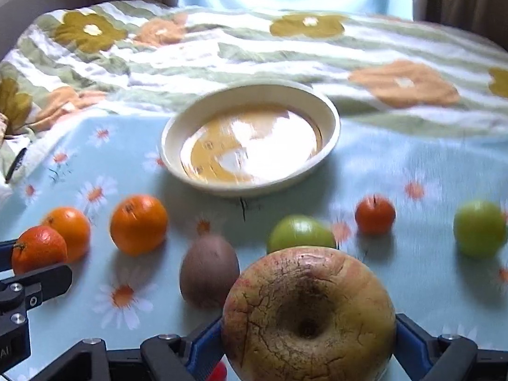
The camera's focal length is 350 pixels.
Input: Which way should the red cherry tomato at [375, 211] slide to get closer to the centre of the photo, right or left?
Output: left
Input: Suppose the lens is sharp at the distance of the wrinkled reddish-brown apple. Is the red cherry tomato at [375, 211] blurry from being behind the focus or in front of the focus?
Output: behind the focus
Input: Compared with the wrinkled reddish-brown apple, does the red cherry tomato at [375, 211] need the focus ring turned more toward minimum focus?
Output: no
